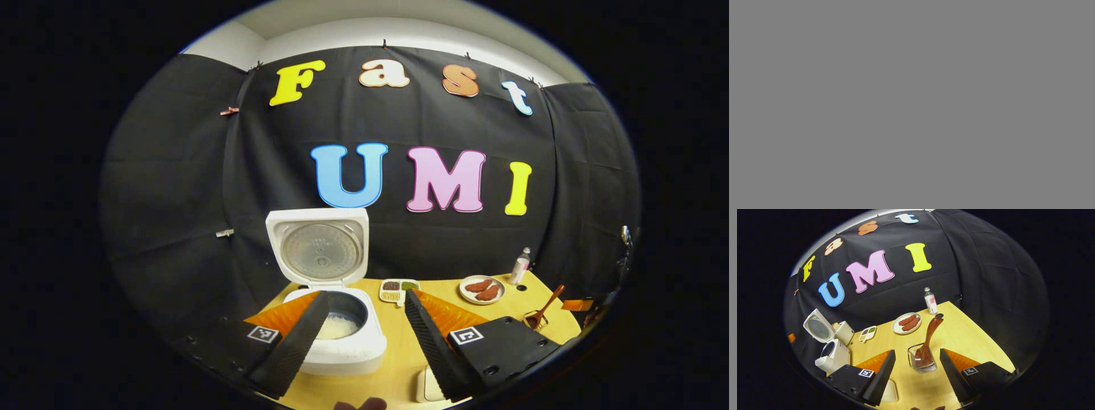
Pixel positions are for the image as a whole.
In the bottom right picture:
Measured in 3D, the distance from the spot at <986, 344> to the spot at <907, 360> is 0.33 m.
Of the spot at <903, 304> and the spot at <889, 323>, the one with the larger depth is the spot at <903, 304>.
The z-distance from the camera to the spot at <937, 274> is 0.69 m.
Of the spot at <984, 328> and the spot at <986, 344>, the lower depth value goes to the spot at <986, 344>.
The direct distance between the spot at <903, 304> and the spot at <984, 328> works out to 0.80 m.
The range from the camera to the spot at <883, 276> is 0.61 m.
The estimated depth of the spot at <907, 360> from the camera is 0.32 m.
